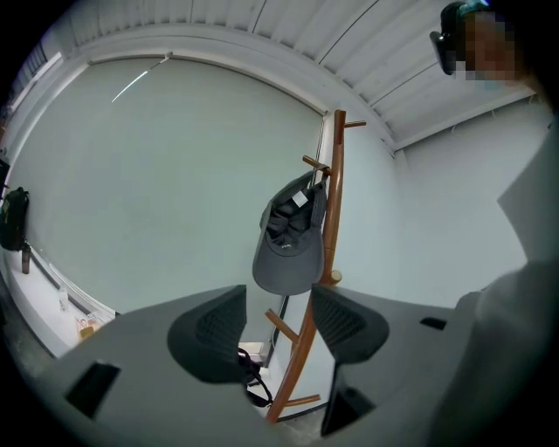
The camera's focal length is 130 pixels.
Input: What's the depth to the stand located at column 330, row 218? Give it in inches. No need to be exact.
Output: 10 inches
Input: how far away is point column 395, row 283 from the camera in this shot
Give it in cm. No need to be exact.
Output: 90 centimeters
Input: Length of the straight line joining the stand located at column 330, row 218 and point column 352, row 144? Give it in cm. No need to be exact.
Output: 91 centimeters
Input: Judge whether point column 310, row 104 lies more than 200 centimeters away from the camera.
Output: no
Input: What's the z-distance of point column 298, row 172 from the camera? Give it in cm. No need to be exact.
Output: 86 centimeters
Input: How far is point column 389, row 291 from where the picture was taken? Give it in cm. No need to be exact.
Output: 84 centimeters
